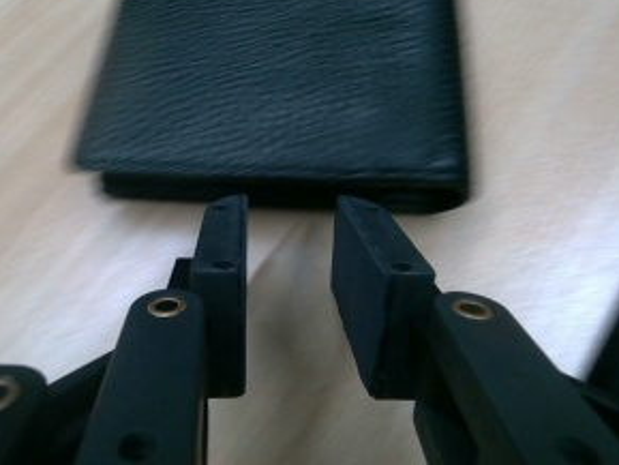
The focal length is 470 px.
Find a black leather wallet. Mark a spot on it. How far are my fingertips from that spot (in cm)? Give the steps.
Where the fingertips would meet: at (286, 239), depth ≈ 11.4 cm
Black leather wallet: at (279, 95), depth ≈ 12.3 cm
Forward = object depth - fingertip depth = 12.3 - 11.4 = 0.9 cm
Right of the fingertips ≈ -0.1 cm
Down from the fingertips ≈ -3.7 cm
Total distance = √(forward² + right² + down²) = √(0.9² + (-0.1)² + (-3.7)²) = 3.8 cm
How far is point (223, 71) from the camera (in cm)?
12.8
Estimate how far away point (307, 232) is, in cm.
11.8
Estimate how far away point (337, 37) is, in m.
0.129
